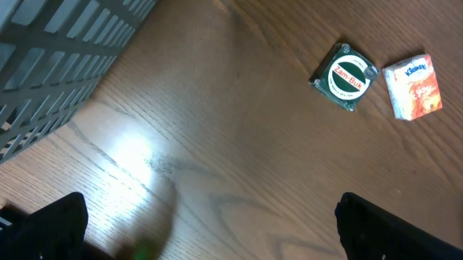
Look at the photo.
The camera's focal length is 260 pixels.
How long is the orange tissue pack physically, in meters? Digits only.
0.078
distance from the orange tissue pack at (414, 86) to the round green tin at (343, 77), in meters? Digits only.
0.090
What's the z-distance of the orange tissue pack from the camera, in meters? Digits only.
0.323
